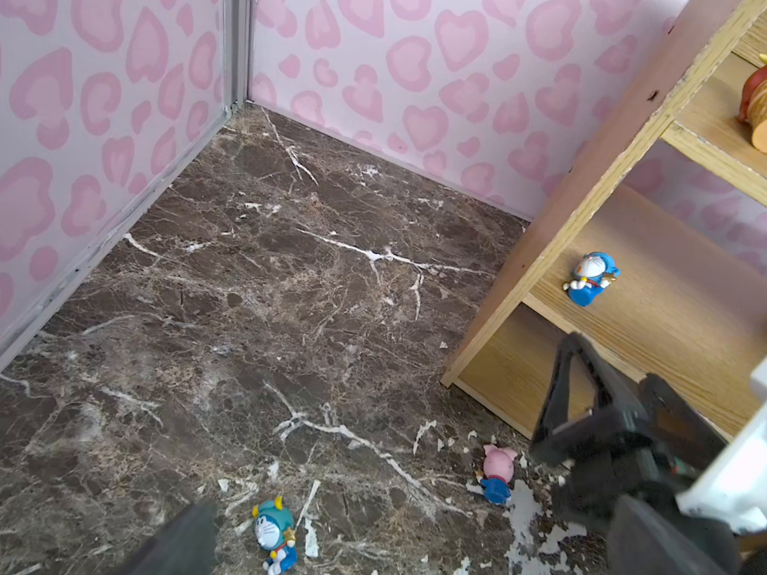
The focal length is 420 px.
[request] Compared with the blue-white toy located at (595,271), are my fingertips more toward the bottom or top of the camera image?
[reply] bottom
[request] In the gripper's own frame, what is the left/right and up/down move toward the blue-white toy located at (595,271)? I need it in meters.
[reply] right 0.150 m, down 0.057 m
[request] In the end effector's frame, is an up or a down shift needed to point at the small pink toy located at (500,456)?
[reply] down
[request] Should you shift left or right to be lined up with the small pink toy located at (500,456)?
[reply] right
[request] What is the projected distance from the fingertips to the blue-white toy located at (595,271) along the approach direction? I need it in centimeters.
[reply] ~25.0 cm
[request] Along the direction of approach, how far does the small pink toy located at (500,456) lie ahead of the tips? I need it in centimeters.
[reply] ~23.5 cm
